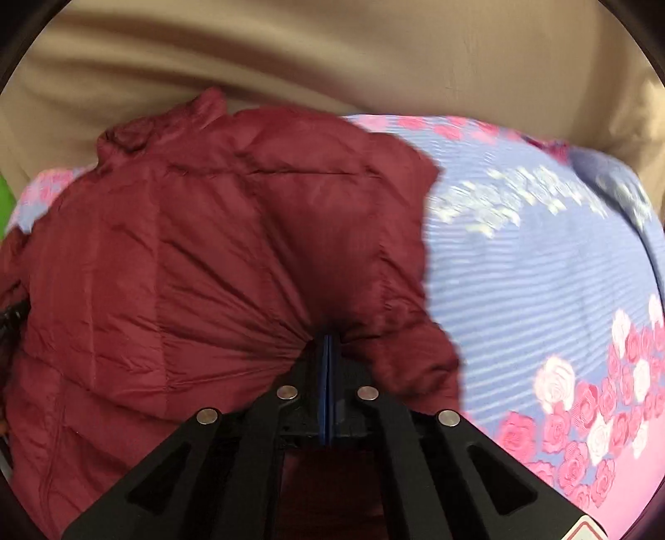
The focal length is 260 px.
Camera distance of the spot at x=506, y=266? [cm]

14.1 cm

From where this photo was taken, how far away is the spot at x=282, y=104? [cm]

22.8 cm

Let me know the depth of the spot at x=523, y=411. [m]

0.096 m

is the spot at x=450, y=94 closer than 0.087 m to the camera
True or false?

false

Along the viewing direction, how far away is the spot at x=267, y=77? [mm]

196 mm

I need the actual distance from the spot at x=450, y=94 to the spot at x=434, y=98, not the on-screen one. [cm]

2.0 cm

